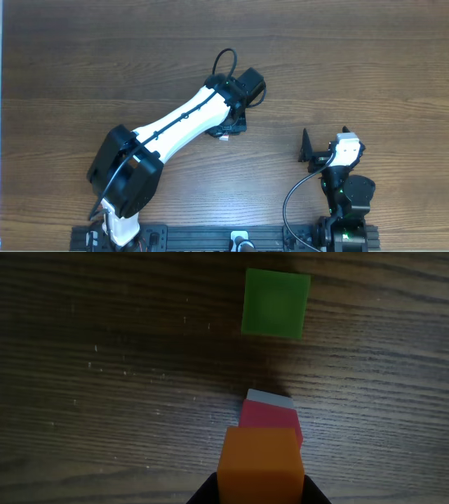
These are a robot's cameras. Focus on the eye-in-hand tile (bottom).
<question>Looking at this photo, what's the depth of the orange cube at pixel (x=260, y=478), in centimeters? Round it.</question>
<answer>8 cm</answer>
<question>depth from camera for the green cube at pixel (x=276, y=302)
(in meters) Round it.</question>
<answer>0.11 m</answer>
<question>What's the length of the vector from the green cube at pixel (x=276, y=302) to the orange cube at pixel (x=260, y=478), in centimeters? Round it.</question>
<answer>7 cm</answer>
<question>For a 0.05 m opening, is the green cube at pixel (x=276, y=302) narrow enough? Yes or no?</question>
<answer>yes</answer>
